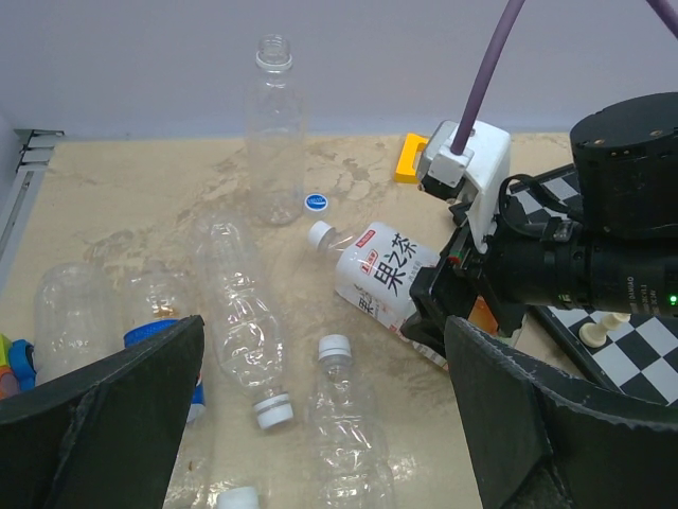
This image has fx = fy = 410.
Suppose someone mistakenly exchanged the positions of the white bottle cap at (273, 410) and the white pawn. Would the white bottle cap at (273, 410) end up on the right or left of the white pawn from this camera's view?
Right.

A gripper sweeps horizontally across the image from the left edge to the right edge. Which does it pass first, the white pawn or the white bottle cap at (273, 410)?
The white bottle cap.

